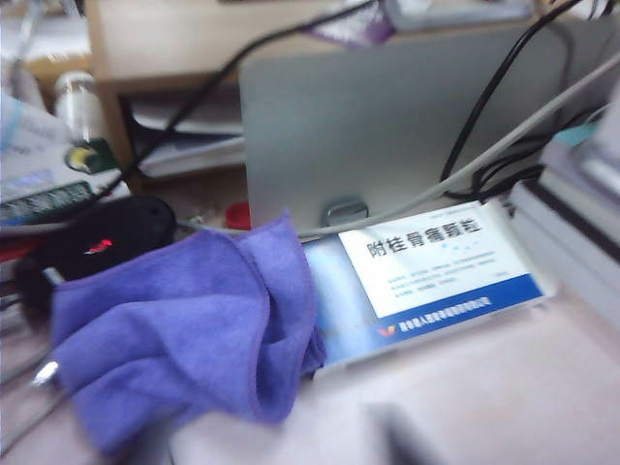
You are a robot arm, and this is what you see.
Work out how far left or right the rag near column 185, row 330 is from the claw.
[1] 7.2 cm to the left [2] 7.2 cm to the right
[1] 7.2 cm to the left
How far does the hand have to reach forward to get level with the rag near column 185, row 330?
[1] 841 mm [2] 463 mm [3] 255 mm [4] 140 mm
[4] 140 mm
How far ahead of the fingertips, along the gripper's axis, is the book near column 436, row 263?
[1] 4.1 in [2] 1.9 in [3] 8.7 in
[3] 8.7 in
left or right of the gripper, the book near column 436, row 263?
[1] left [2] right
[2] right
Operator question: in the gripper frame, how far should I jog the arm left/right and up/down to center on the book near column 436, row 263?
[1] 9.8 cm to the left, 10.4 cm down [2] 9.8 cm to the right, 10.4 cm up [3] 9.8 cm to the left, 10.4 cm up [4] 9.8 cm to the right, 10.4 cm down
[4] 9.8 cm to the right, 10.4 cm down
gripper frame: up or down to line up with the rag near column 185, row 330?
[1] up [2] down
[2] down
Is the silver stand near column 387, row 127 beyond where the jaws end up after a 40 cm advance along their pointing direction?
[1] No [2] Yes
[1] No
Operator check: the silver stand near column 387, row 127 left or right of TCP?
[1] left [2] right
[2] right
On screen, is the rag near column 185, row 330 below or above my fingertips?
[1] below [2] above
[2] above
